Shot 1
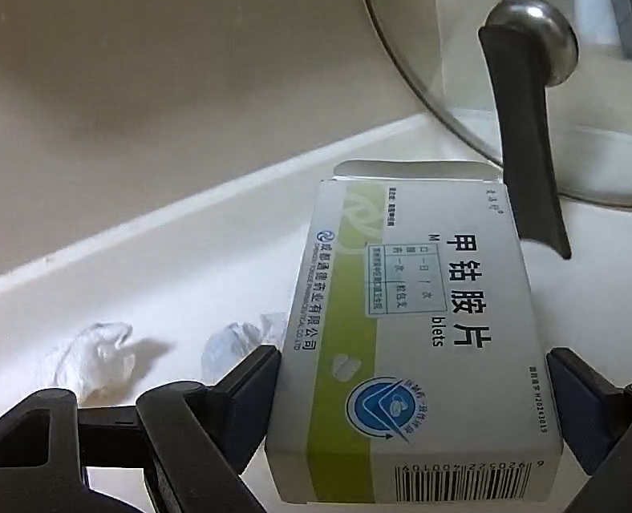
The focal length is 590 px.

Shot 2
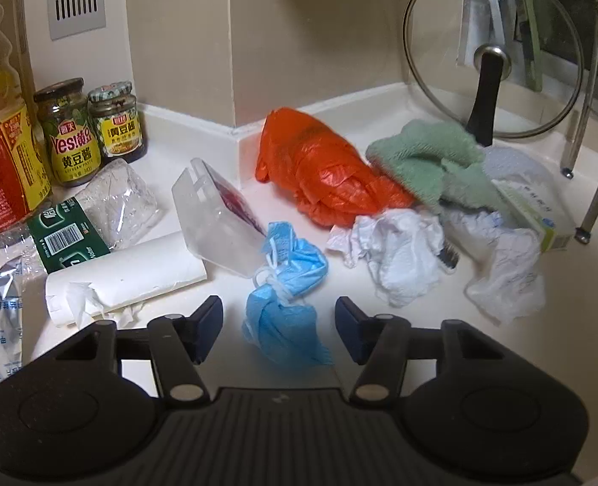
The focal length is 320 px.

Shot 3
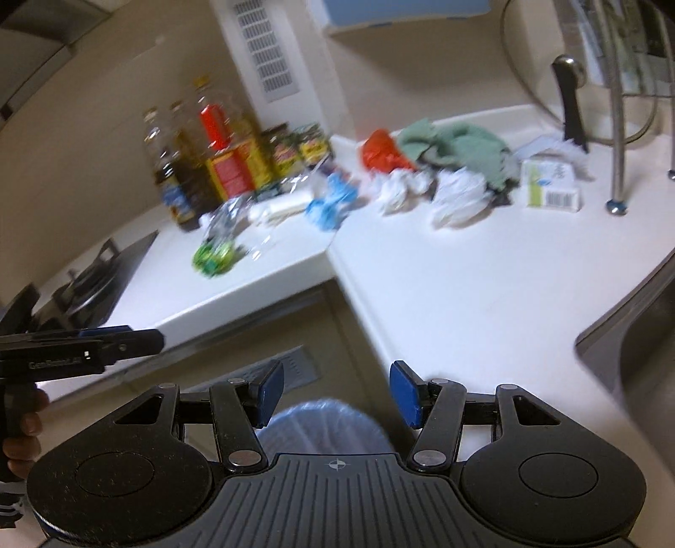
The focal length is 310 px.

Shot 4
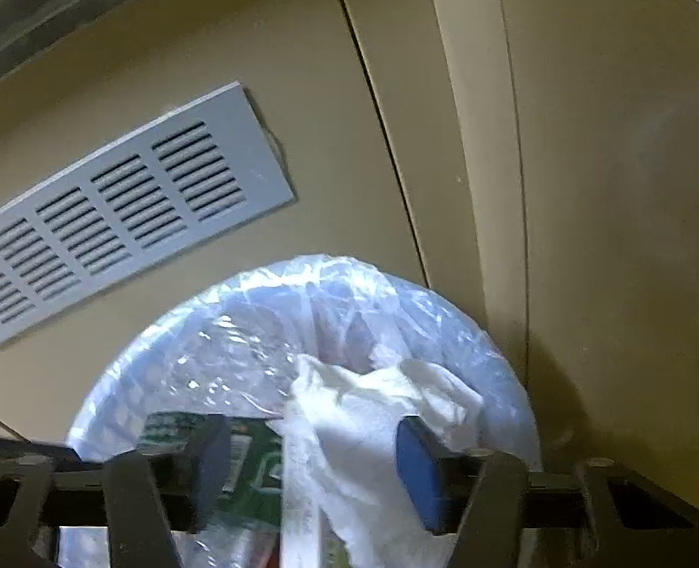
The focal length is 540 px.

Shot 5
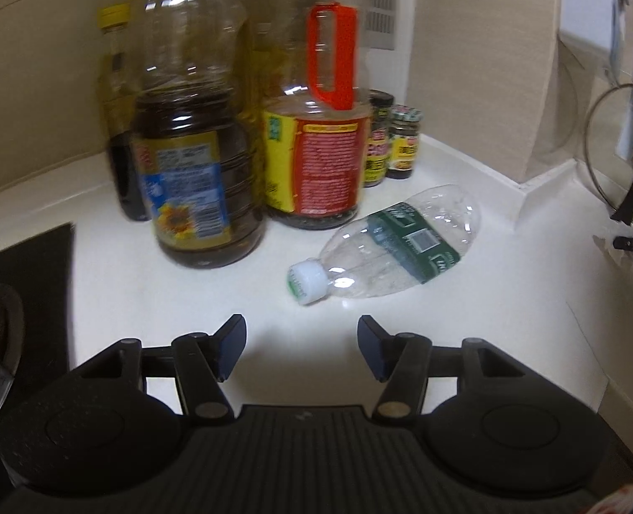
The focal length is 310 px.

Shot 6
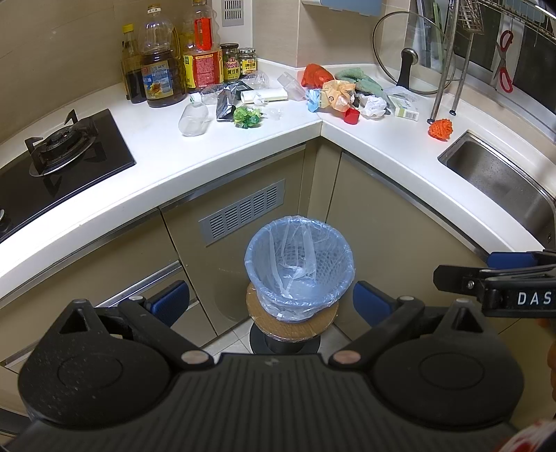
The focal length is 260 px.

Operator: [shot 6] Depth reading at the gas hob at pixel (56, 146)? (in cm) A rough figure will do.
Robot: 41
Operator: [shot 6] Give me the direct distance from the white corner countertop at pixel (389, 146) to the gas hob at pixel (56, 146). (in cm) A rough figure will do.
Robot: 72
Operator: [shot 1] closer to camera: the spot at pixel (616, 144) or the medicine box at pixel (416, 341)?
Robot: medicine box at pixel (416, 341)
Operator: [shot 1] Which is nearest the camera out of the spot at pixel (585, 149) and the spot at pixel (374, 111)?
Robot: spot at pixel (585, 149)
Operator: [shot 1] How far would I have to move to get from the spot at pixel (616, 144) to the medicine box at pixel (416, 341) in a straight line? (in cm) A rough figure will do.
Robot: 38
